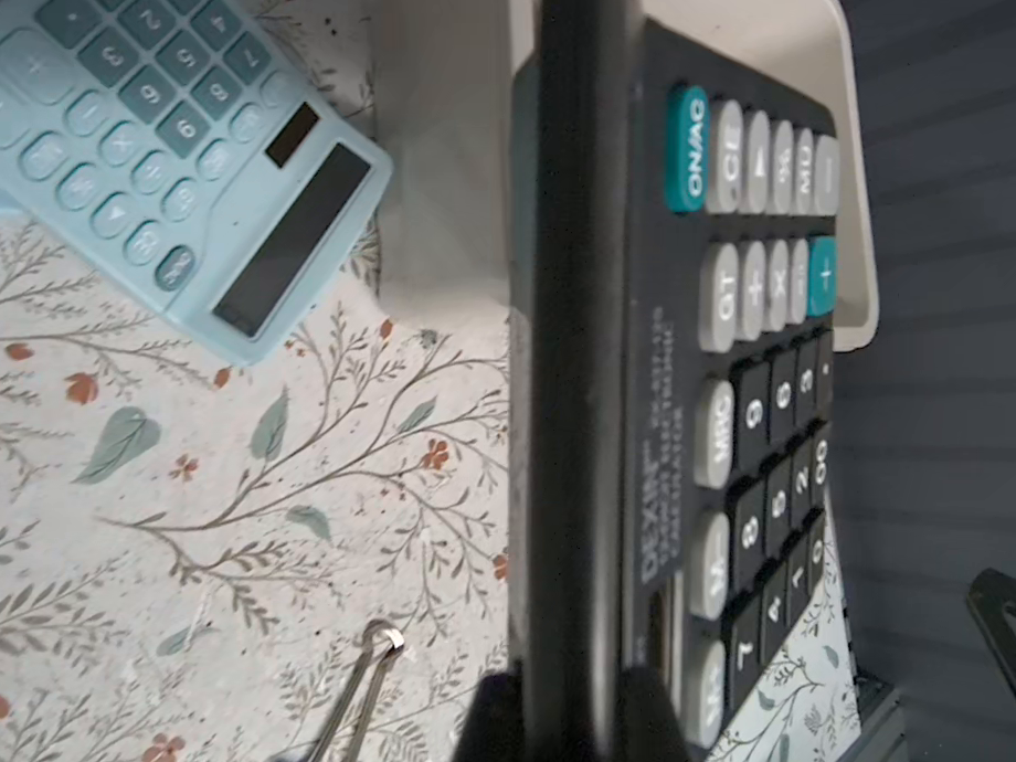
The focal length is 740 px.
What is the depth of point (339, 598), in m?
0.346
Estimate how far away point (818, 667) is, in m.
0.619
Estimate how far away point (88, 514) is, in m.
0.283
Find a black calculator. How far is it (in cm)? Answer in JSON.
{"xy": [726, 271], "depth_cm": 12.3}
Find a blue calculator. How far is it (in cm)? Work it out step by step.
Location: (114, 96)
Endpoints: (66, 240), (267, 39)
Size in the image = sqrt((267 - 66)^2 + (240 - 39)^2) = 284 px
Real size ≈ 11.3 cm
Depth = focal length * real size / size in the image = 740 * 11.3 / 284 = 29.4 cm
